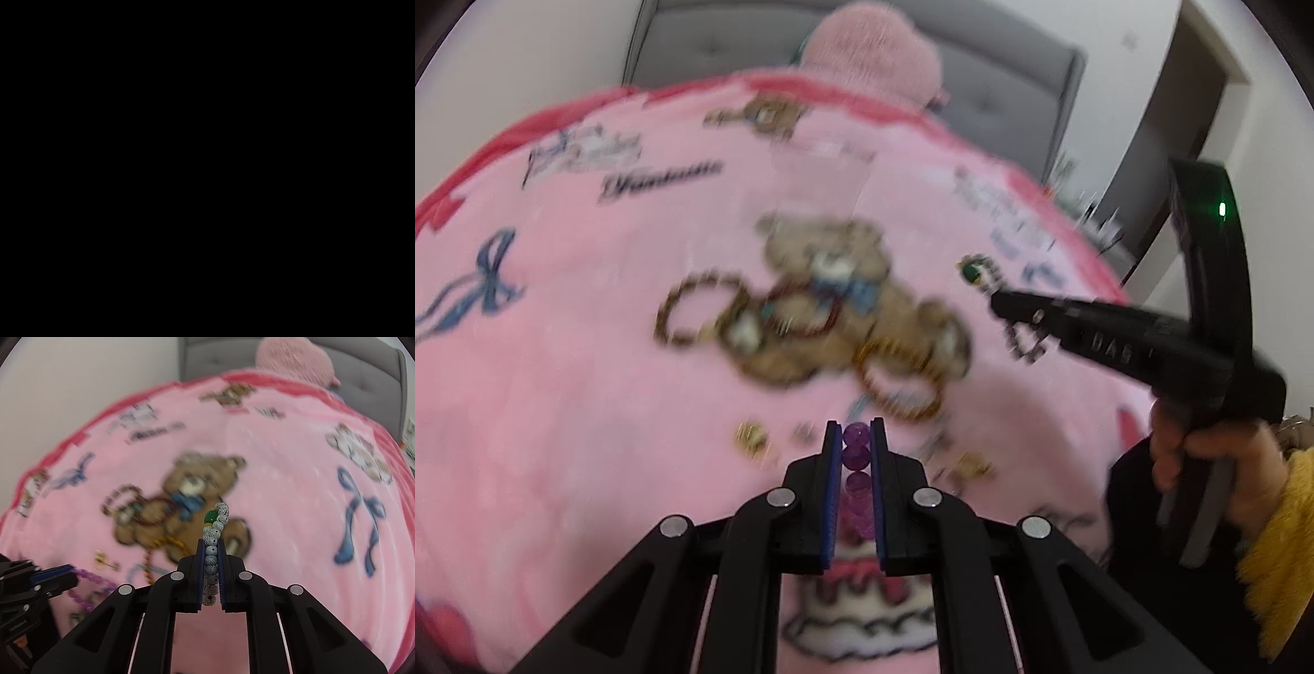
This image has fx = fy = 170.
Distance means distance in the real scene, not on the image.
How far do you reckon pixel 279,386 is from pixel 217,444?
0.482 m.

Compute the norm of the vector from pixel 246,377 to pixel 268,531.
0.699 m.

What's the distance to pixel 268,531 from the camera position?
0.189 m.

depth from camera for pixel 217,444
0.334 m.

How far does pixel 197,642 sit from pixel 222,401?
0.628 m.

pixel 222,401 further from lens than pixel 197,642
Yep.

